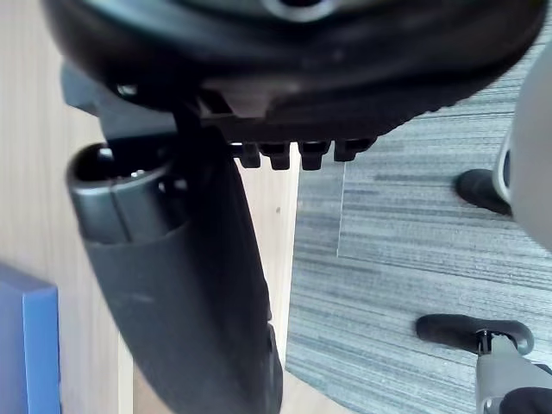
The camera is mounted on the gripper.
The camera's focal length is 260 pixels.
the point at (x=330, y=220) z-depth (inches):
25.0
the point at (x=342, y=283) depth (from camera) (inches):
24.7
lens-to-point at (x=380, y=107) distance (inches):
2.3
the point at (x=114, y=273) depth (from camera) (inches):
2.1
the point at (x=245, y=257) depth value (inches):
2.6
